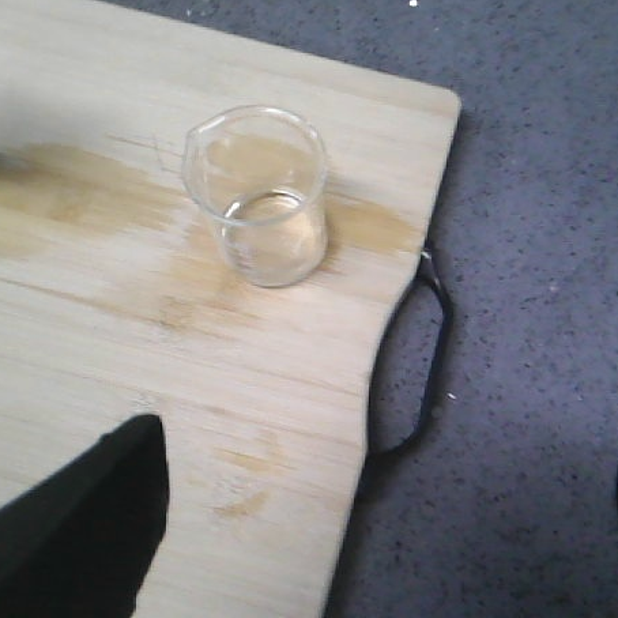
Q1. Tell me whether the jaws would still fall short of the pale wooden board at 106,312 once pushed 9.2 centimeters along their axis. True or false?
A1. True

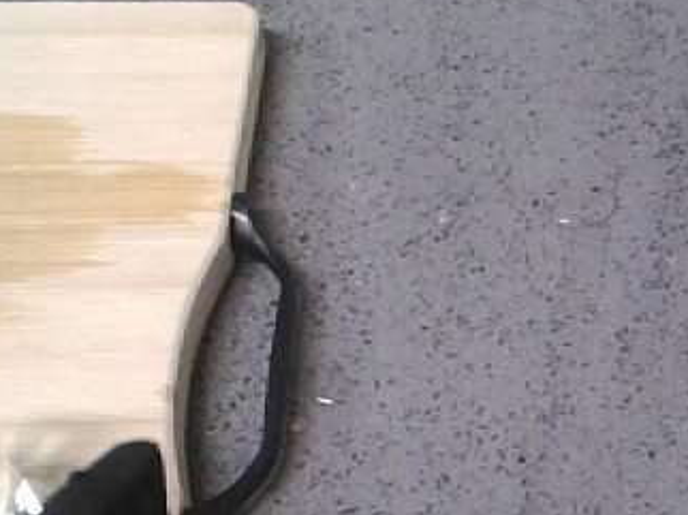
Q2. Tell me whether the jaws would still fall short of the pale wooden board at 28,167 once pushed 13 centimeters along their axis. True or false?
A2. True

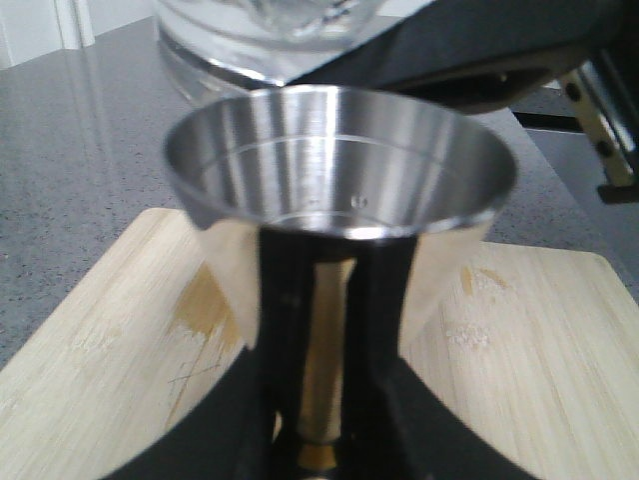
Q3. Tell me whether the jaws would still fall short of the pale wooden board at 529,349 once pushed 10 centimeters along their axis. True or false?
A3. False

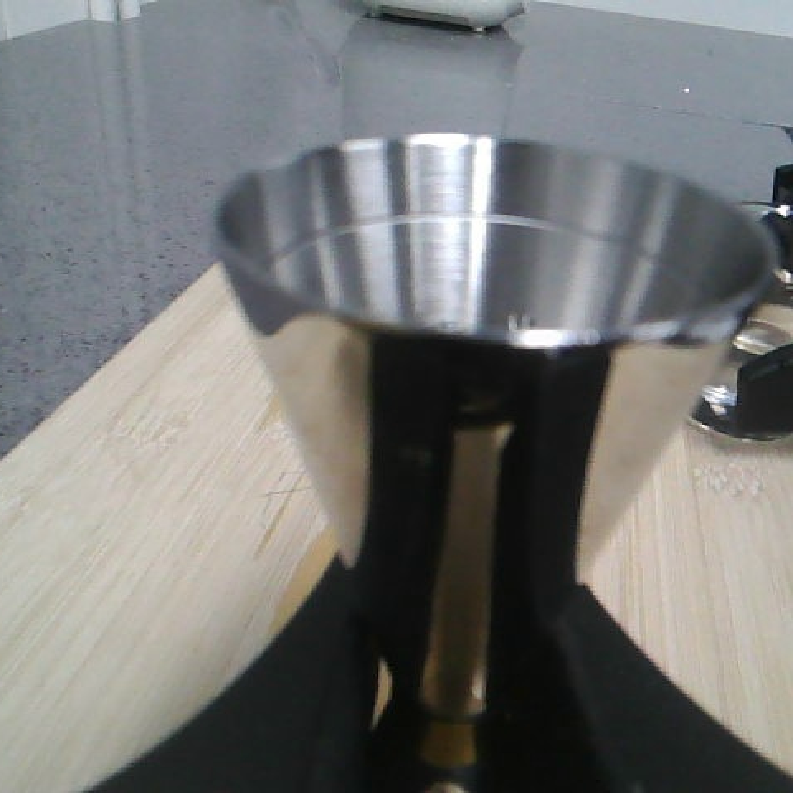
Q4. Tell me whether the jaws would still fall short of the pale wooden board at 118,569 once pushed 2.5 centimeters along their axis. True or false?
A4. True

